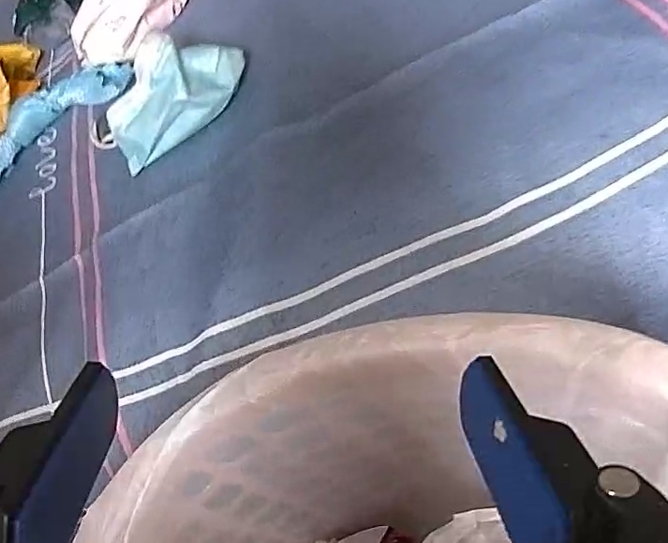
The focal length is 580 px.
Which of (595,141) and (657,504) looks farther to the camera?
(595,141)

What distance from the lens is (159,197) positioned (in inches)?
11.98

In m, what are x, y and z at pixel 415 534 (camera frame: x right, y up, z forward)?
(0.041, -0.129, 0.261)

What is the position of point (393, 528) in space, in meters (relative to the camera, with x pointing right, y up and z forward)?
(0.030, -0.125, 0.261)

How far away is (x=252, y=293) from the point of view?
0.834 feet

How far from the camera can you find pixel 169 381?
0.819 feet

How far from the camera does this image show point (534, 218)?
0.23 m

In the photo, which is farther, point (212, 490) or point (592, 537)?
point (212, 490)

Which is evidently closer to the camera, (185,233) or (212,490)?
(212,490)

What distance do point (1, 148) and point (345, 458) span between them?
331mm

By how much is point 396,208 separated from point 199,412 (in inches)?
4.69

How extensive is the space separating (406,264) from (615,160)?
100mm

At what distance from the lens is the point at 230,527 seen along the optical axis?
0.737 feet

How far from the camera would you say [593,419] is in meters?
0.15

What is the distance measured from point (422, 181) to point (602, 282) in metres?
0.09

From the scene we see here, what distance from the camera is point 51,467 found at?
81mm

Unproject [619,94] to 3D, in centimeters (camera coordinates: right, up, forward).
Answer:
(13.0, 7.7, 22.9)

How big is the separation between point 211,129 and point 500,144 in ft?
0.53

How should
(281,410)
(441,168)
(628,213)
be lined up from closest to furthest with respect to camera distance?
(281,410) → (628,213) → (441,168)

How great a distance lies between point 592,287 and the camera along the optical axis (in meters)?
0.21

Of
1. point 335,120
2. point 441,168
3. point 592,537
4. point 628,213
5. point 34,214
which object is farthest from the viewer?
point 34,214

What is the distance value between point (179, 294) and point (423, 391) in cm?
13.5

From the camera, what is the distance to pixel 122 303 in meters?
0.28
